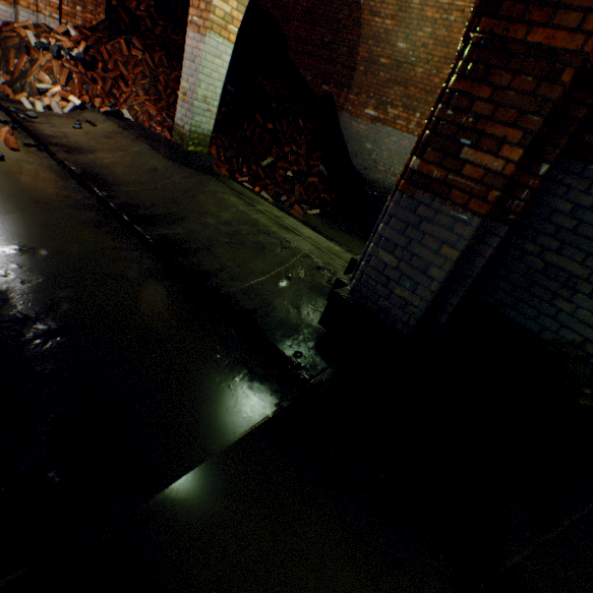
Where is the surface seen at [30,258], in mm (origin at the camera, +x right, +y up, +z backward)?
(-2269, 323, -2840)

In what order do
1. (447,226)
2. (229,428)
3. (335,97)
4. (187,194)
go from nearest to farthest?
(229,428) → (447,226) → (187,194) → (335,97)

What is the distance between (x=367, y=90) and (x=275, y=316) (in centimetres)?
764

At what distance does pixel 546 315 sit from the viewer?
2616 mm

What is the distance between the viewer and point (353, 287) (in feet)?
9.80

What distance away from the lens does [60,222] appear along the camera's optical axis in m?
3.49

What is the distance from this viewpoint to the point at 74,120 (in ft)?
20.1

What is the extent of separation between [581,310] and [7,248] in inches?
186

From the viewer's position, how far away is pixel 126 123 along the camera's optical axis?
645 centimetres

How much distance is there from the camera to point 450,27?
20.2ft

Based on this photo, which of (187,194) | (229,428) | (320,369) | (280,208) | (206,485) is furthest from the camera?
(280,208)

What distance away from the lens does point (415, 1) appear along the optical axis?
6.22 meters

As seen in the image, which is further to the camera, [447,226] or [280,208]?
[280,208]

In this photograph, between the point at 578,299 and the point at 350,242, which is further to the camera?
the point at 350,242

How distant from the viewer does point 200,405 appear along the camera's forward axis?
2198 millimetres

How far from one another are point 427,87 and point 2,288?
838 cm

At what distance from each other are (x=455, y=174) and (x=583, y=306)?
1436 mm

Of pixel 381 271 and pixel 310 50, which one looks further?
pixel 310 50

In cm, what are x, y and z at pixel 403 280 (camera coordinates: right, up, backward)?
(89, 14, -268)

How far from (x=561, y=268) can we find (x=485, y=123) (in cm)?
131

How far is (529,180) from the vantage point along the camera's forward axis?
2257mm

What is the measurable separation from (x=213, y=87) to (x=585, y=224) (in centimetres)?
509

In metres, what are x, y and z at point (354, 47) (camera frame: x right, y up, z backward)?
(1.45, 6.20, -7.85)
